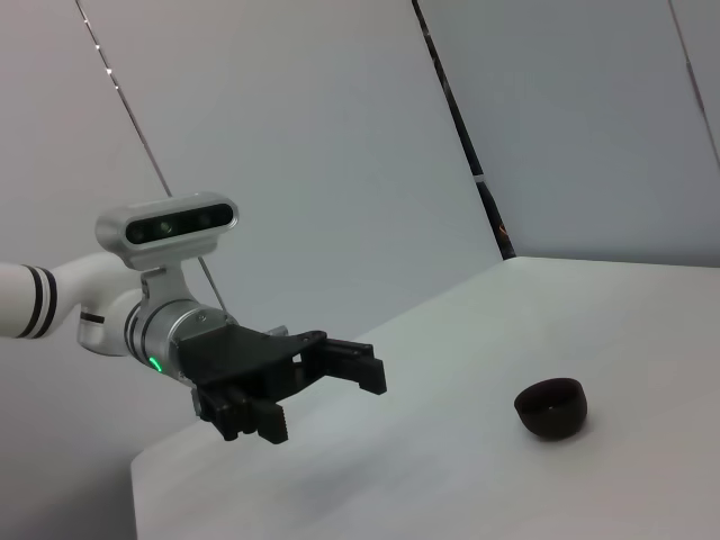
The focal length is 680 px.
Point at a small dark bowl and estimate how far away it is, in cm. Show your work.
Position in the image: (551, 406)
Opposite edges: (523, 425), (584, 394)
Apparent size = sqrt((584 - 523)^2 + (425 - 394)^2) = 68 px
Real size: about 5.0 cm
Distance from the camera = focal length * real size / apparent size = 680 * 5.0 / 68 = 50.0 cm
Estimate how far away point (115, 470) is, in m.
0.823
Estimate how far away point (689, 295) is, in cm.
64.9
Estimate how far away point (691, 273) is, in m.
0.698
